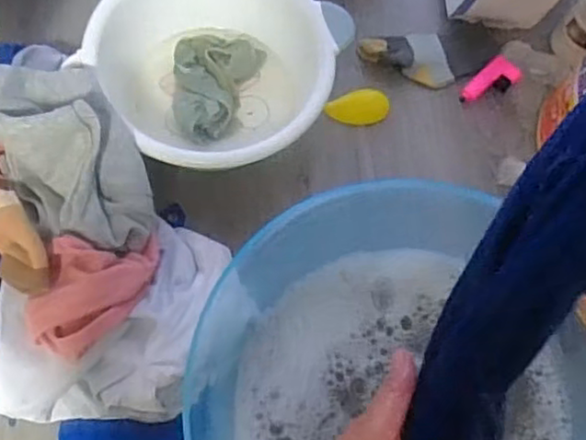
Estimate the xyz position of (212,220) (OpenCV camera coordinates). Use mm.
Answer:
(-87, 0, 715)

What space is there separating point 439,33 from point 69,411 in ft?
1.930

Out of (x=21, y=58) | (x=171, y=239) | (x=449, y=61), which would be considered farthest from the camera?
(x=449, y=61)

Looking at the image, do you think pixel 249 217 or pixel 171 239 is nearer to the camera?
pixel 171 239

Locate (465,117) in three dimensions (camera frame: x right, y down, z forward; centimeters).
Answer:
(20.0, -11.9, 78.0)

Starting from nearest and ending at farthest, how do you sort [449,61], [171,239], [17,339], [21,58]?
1. [17,339]
2. [171,239]
3. [21,58]
4. [449,61]

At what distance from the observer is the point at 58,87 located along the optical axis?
2.019 feet

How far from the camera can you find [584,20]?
29.66 inches

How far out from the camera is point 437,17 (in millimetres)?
818

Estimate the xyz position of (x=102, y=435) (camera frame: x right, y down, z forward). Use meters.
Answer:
(-0.175, 0.198, 0.609)

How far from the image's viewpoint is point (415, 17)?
0.823 metres

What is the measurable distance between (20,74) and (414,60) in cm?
44.0

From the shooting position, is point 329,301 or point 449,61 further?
point 449,61

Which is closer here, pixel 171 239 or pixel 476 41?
pixel 171 239

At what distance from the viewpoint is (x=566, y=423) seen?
24.09 inches

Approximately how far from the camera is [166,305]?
0.584 m

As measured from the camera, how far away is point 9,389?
55.6 centimetres

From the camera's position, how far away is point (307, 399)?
1.964 ft

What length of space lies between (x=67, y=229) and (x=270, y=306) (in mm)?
197

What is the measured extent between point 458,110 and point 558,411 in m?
0.341

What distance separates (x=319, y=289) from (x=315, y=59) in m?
0.239

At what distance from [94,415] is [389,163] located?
15.85 inches

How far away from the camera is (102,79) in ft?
2.076
